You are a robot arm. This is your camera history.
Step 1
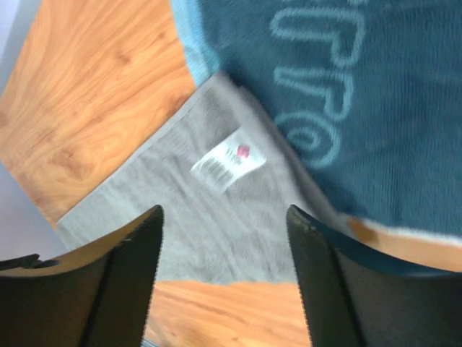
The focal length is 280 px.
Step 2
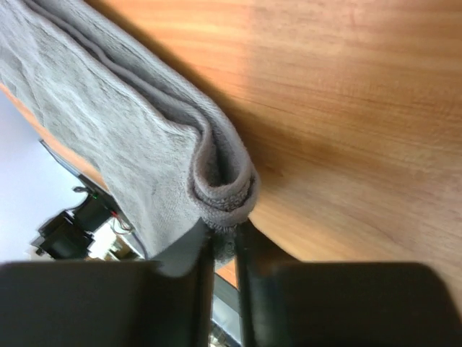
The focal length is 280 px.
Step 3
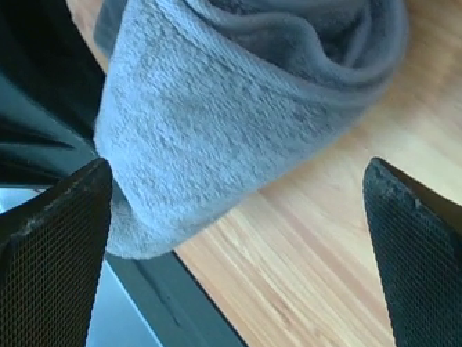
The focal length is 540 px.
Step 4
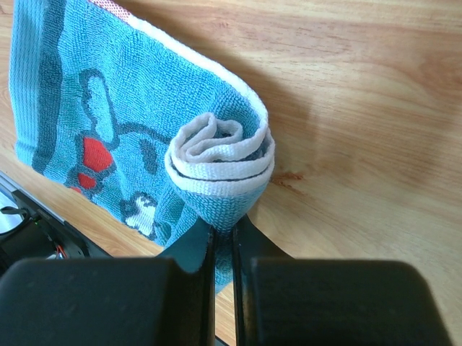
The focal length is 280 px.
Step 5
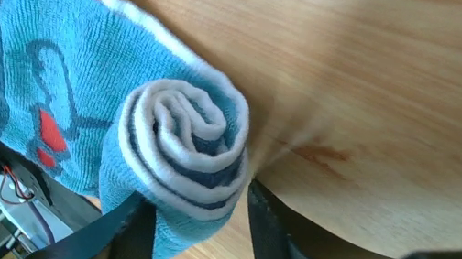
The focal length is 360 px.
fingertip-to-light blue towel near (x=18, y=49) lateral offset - Left: 83 mm.
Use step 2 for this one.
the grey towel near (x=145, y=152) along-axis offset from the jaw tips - 39 mm.
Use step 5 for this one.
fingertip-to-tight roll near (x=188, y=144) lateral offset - Left: 5 mm.
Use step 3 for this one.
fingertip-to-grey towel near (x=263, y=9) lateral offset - Right: 7 mm.
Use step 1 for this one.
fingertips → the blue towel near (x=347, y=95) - 91 mm.
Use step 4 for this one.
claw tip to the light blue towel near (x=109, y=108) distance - 92 mm.
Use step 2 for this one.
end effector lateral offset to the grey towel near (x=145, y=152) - Left: 50 mm.
